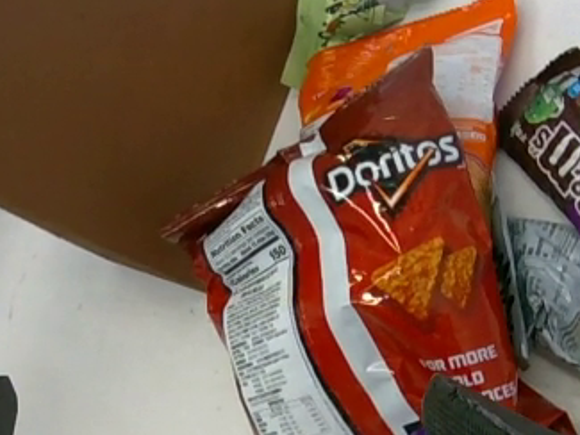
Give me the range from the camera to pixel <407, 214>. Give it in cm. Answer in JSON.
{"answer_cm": 30.6}
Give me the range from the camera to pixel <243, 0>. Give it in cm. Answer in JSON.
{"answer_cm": 44.1}
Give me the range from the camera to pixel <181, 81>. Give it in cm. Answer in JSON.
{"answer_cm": 41.6}
